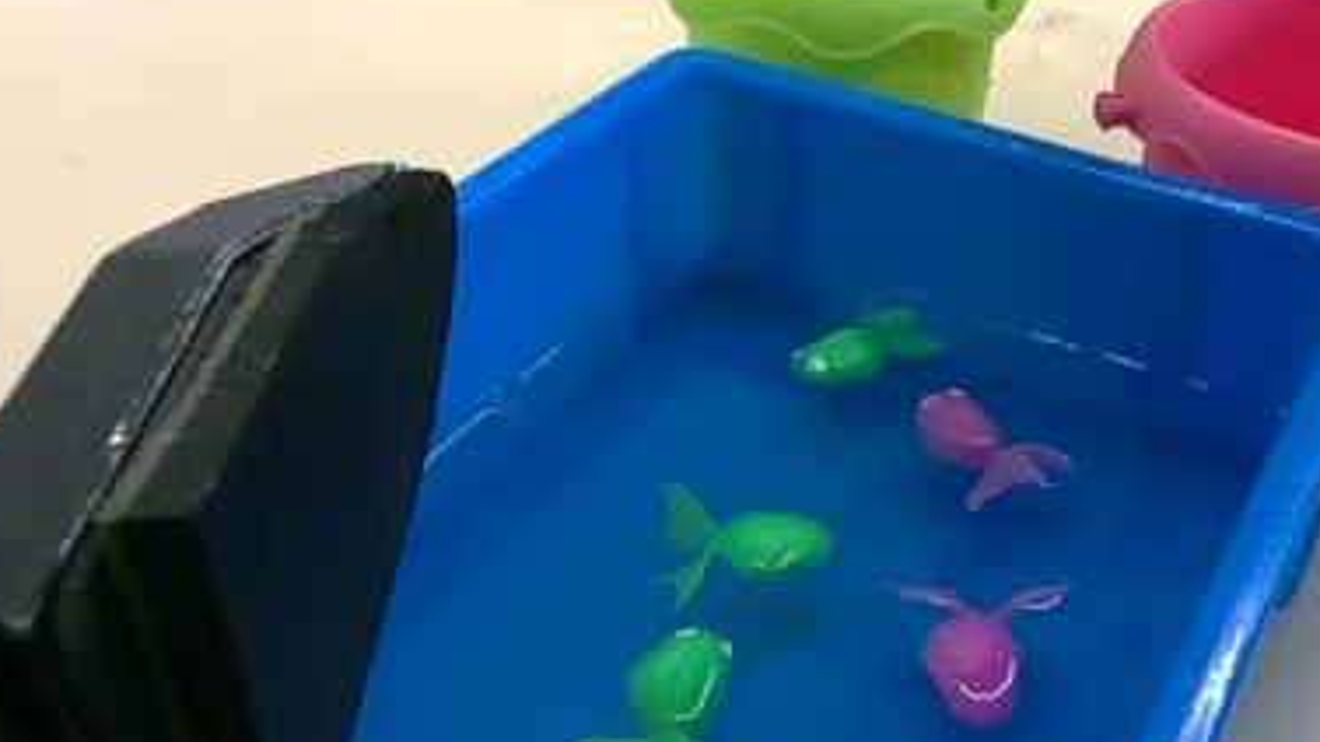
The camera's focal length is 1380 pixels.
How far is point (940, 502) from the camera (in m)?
0.32
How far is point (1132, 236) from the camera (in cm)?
31.5
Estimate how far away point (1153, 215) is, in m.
0.31
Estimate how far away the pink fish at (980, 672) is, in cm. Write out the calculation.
Actual size ≈ 2.3 cm
Opposite edges: (980, 614), (980, 726)
Size in pixels = 726 - 614 = 112 px
Distance from the camera = focal length · actual size / size in pixels = 1380 · 2.3 / 112 = 28.3 cm
